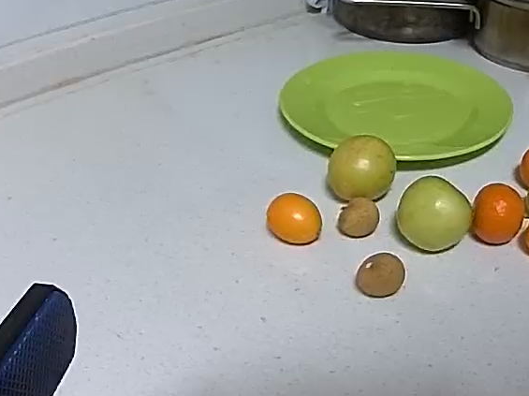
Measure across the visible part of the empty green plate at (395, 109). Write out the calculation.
Real size ≈ 22.2 cm
Edge pixels: (284, 86), (510, 125)
Apparent size = √((510 - 284)² + (125 - 86)²) = 229 px
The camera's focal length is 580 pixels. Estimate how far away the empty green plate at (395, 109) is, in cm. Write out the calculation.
Depth = focal length · real size / apparent size = 580 · 22.2 / 229 = 56.2 cm
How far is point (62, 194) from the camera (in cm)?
44.6
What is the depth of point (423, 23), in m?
0.72
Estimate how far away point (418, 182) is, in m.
0.38
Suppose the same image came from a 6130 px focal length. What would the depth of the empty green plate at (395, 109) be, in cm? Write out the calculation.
Depth = focal length · real size / apparent size = 6130 · 22.2 / 229 = 594.3 cm
